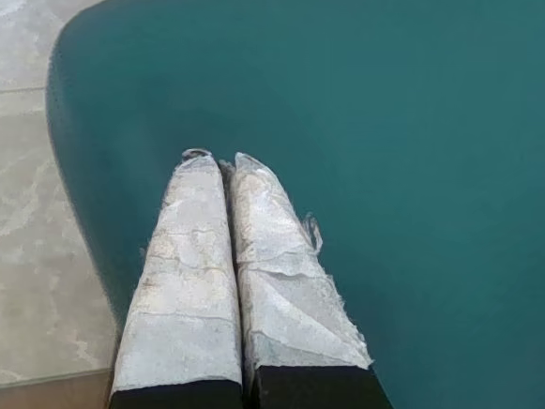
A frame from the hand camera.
### Which is closer: pixel (50,246), pixel (130,83)? Answer in a sentence.
In the depth comparison of pixel (50,246) and pixel (130,83), the closer one is pixel (130,83).

### For this image, determine the depth of pixel (98,341). Answer in a sentence.
Along the camera's viewing axis, pixel (98,341) is 80.8 centimeters out.

### distance from pixel (240,131) to pixel (50,246)? Answer in a sentence.
The segment joining pixel (240,131) and pixel (50,246) has a length of 72.8 centimeters.

### What distance separates pixel (240,131) from the camera? Answer in a sentence.
Pixel (240,131) is at a depth of 24.7 centimeters.

### how far away is pixel (189,4) from the camera in this shot
Answer in a sentence.
Pixel (189,4) lies at roughly 29.3 centimeters from the camera.

### Which is closest to the camera between pixel (173,65) and pixel (15,394)? Answer in a sentence.
Between pixel (173,65) and pixel (15,394), the lens is nearest to pixel (173,65).

